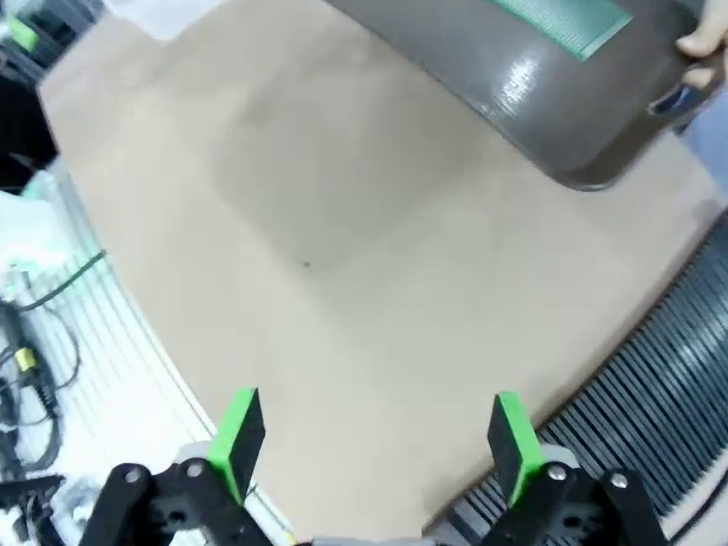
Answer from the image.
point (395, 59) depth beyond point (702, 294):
0.11 m
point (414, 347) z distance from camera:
0.39 m
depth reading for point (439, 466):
0.37 m
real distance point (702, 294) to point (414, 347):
0.30 m
